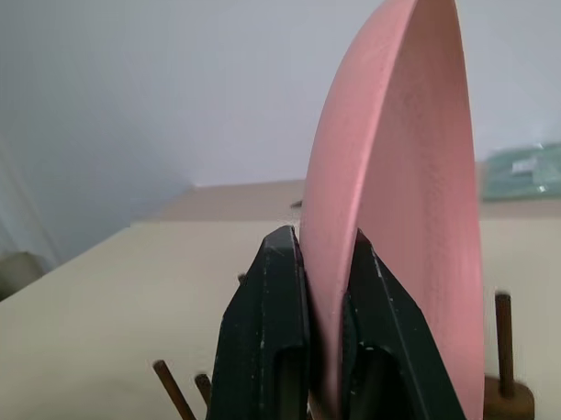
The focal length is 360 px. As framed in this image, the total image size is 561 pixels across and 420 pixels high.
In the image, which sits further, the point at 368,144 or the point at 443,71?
the point at 443,71

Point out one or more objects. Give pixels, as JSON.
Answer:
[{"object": "pink plate", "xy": [398, 204]}]

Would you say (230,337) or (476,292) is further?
(476,292)

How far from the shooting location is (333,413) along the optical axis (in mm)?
63

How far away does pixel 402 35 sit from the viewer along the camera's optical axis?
0.071 metres

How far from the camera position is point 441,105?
0.183 meters

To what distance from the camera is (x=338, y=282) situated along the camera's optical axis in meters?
0.064

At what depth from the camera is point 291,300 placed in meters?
0.061

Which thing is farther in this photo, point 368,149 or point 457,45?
point 457,45

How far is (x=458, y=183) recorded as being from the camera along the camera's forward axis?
0.207m

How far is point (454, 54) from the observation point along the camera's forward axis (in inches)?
6.56

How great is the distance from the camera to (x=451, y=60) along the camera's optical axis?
16.8 cm

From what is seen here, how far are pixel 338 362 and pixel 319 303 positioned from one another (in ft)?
0.035

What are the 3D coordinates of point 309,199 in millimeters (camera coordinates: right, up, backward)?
(6, 2, -77)

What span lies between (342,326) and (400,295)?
0.039 feet

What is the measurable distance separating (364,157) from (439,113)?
14.4cm

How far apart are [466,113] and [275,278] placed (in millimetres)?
176

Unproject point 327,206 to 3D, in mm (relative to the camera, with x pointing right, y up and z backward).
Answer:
(9, 1, -69)
